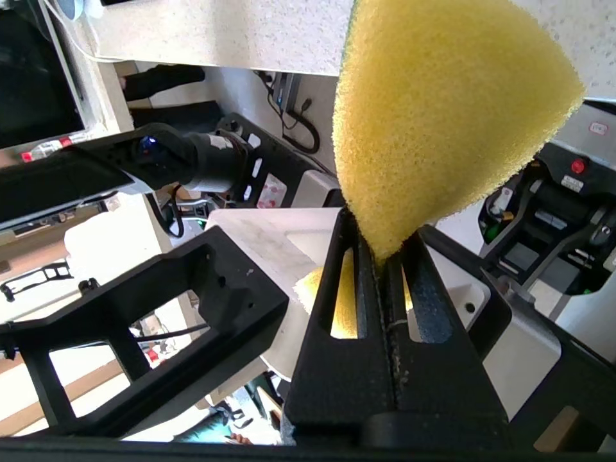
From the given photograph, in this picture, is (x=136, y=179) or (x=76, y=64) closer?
(x=136, y=179)

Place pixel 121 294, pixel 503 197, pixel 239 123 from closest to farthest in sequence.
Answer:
1. pixel 121 294
2. pixel 239 123
3. pixel 503 197

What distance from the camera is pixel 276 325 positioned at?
264 millimetres

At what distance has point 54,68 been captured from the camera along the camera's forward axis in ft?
4.124

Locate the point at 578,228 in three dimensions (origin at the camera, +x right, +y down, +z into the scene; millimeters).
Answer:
(605, -7, 886)

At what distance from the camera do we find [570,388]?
1.142 ft

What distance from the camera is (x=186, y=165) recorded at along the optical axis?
560 mm

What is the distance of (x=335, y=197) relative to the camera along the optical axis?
0.529 metres

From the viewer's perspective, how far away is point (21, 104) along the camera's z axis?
122.6 cm

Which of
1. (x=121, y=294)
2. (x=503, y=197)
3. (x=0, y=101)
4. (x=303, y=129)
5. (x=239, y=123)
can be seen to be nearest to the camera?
(x=121, y=294)

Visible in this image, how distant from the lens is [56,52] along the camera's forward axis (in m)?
1.252

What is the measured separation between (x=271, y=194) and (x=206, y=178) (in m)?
0.093

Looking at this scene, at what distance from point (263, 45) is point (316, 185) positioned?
0.181m

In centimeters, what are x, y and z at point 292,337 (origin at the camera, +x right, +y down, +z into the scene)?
(-0.9, 6.6, 26.0)

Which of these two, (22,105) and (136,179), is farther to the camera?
(22,105)

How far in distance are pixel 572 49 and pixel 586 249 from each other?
2.979 ft

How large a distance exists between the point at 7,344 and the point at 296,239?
197mm

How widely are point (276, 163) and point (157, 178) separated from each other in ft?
0.533

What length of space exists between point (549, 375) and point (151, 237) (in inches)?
47.97

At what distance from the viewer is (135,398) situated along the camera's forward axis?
0.220 metres

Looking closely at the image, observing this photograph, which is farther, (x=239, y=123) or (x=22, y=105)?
(x=22, y=105)

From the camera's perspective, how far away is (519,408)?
37.7 cm

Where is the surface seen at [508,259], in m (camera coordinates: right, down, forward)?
(0.452, 0.064, 0.906)
